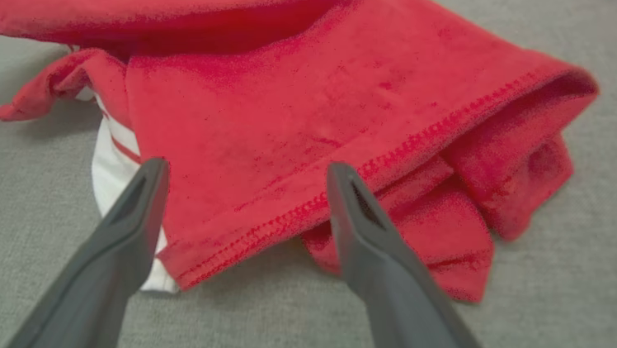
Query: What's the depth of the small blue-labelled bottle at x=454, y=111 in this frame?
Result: Not found.
Query: Can you see the hem? True or false?
Result: True.
